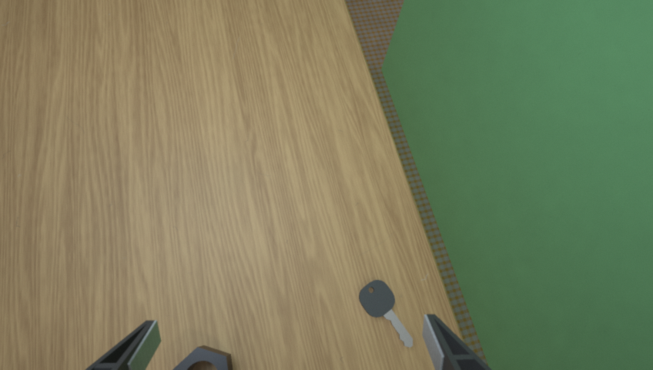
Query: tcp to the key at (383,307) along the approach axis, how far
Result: I'd say 10.8 centimeters.
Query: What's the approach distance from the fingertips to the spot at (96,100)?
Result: 20.4 centimeters forward.
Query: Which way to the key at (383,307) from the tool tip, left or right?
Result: The answer is right.
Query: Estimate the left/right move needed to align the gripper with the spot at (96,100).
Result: 17.1 centimeters left, approximately.
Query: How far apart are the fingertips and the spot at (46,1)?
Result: Around 37.9 centimeters, I'd say.
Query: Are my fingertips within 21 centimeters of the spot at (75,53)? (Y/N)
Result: N
